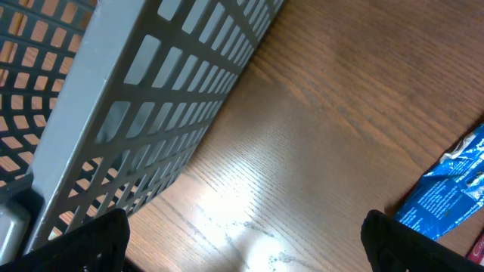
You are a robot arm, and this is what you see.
Are the gripper fingertips closer than 67 centimeters to the blue packet? Write 1 for yes and 0 for no.
Answer:
1
